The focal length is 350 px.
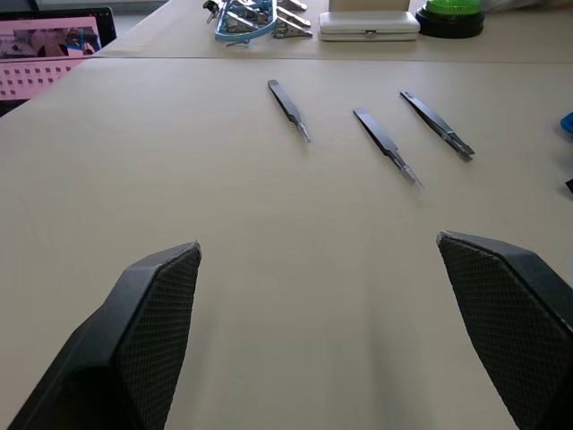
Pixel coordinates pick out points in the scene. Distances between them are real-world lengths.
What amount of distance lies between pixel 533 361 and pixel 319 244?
12.8 centimetres

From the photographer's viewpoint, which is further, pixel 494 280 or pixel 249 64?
pixel 249 64

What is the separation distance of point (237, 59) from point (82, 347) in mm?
408

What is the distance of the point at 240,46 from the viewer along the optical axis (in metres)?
0.450

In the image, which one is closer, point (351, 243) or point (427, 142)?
point (351, 243)

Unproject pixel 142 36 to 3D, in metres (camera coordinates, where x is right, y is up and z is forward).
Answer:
(-0.210, 0.260, 0.510)

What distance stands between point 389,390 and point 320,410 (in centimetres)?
2.7

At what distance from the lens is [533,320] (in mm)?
63

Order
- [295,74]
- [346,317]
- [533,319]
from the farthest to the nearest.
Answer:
[295,74] → [346,317] → [533,319]

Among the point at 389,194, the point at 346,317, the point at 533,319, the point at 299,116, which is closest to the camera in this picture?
the point at 533,319

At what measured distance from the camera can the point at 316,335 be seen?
0.148 meters

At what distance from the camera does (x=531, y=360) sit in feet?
0.210

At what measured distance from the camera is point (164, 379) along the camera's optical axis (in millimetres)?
71

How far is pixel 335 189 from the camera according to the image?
225 millimetres

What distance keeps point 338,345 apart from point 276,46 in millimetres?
397

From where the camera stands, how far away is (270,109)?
31.1 cm

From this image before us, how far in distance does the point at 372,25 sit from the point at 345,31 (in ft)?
0.111

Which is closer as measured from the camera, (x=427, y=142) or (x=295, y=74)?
(x=427, y=142)

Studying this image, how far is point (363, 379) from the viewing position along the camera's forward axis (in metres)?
0.135

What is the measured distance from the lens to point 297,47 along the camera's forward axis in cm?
43.2

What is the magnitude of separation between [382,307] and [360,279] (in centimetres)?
1.7

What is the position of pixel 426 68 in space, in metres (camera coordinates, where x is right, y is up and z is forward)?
(0.145, 0.152, 0.365)

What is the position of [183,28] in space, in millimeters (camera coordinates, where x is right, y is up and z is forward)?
(-155, 280, 525)
